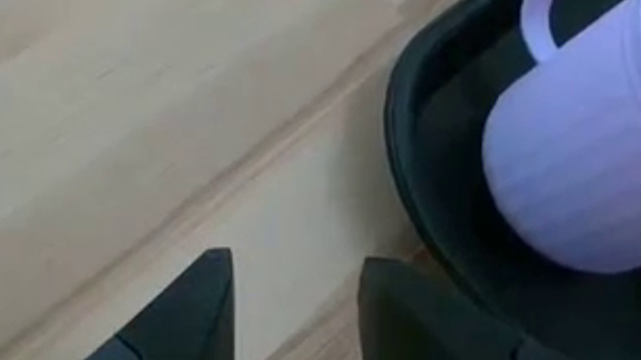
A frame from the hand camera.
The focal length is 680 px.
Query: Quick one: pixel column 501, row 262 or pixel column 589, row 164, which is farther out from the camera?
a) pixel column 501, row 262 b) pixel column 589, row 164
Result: a
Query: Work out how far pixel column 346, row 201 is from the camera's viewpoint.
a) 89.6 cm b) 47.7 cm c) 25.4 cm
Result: c
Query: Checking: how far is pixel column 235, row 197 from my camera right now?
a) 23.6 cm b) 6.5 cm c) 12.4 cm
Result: a
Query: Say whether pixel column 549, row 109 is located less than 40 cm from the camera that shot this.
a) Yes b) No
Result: a
